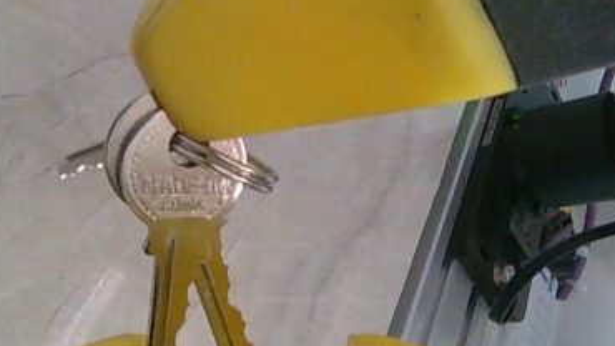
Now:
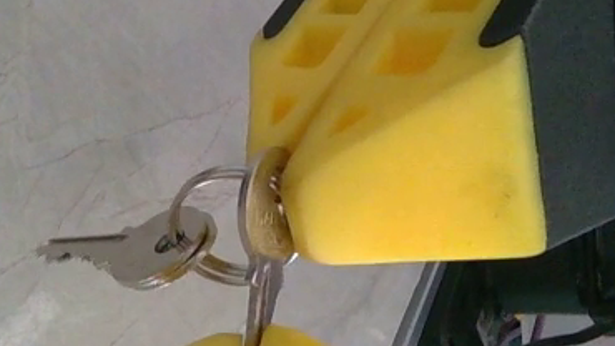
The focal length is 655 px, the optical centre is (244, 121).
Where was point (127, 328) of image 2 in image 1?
[73, 292]
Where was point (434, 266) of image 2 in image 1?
[457, 170]
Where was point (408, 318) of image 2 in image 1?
[429, 230]
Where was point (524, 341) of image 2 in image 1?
[576, 234]
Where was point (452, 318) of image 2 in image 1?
[483, 223]
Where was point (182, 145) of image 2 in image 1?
[113, 86]
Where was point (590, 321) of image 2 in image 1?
out of view
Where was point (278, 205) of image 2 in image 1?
moved
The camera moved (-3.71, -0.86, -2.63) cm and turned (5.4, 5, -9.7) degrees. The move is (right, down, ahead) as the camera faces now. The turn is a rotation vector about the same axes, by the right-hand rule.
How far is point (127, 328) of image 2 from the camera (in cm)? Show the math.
In image 1: (73, 292)
Lens distortion: small
Without the rotation = (73, 292) rotated by (-5.4, -5, 9.7) degrees = (-29, 327)
Shift in x = -29 - 127 = -156 px
Pixels from centre = -29 - 244 = -273 px
Depth = (focal length * move right - pixels from centre * move ahead) / shift = (655 * (-3.71) - (-273) * (-2.63)) / (-156) = (-2430.05 - 717.99) / (-156) = -3148.04 / (-156) = 20.2 cm
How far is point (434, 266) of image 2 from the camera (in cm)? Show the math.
In image 1: (457, 170)
Lens distortion: small
Without the rotation = (457, 170) rotated by (-5.4, -5, 9.7) degrees = (382, 261)
Shift in x = 382 - 434 = -52 px
Pixels from centre = 382 - 244 = 138 px
Depth = (focal length * move right - pixels from centre * move ahead) / shift = (655 * (-3.71) - 138 * (-2.63)) / (-52) = (-2430.05 - (-362.94)) / (-52) = -2067.11 / (-52) = 39.8 cm
